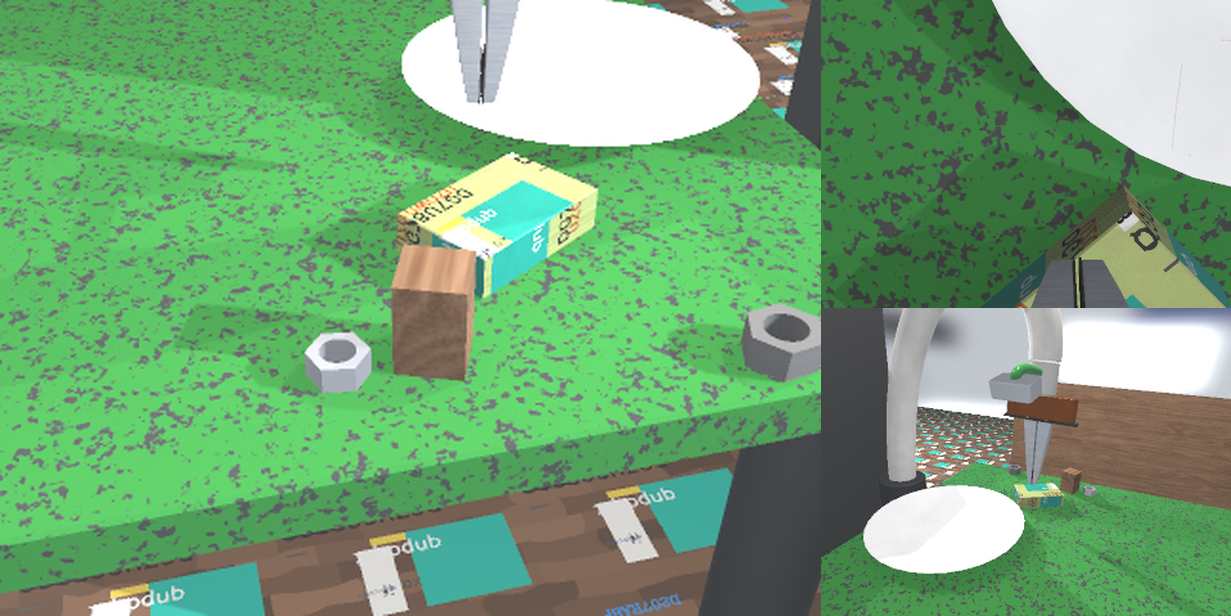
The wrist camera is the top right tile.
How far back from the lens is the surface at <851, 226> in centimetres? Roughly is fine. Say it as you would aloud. twenty-four centimetres
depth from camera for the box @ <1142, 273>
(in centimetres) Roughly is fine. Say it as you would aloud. twenty-one centimetres
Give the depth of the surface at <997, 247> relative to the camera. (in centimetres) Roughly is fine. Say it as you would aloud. twenty-four centimetres
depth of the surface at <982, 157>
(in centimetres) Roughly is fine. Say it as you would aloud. twenty-three centimetres
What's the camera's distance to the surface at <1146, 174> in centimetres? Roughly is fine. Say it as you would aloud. twenty-three centimetres
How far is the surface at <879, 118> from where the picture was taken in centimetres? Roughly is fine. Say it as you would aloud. twenty-three centimetres
